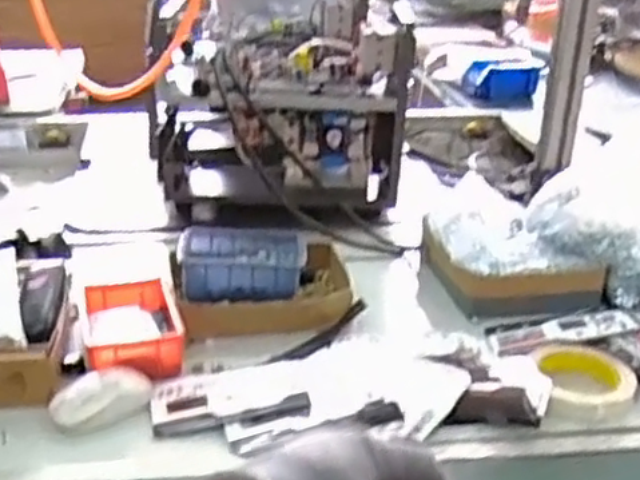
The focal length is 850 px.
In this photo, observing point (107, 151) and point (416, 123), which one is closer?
point (107, 151)

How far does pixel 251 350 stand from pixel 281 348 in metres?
0.031

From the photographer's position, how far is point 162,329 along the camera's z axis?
90.0cm

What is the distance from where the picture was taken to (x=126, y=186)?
4.503 ft

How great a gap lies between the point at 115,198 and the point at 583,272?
73.3 centimetres

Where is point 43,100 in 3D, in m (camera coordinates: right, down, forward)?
(-0.583, -0.292, 1.790)

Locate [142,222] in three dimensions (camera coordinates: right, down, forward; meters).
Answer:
(-0.271, -0.026, 1.287)

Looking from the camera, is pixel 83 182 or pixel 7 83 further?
pixel 7 83

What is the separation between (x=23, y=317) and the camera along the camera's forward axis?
85.9 centimetres

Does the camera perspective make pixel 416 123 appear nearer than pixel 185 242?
No

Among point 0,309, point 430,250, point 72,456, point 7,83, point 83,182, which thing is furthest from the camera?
point 7,83

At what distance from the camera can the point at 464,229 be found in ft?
3.379

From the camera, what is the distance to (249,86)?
1214 mm

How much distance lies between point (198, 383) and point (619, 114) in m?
1.698

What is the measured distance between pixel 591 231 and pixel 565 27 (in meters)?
0.284

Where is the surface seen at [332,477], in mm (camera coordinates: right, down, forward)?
(5, 91, 319)

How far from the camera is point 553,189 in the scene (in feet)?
3.620

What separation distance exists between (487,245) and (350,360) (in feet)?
0.828

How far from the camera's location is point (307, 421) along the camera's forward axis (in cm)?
75.8

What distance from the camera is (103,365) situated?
0.806 metres

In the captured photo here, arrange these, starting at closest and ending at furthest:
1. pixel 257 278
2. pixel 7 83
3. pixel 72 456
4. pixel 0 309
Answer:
1. pixel 72 456
2. pixel 0 309
3. pixel 257 278
4. pixel 7 83

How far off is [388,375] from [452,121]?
1095 mm

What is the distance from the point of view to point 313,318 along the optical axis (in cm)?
92.7
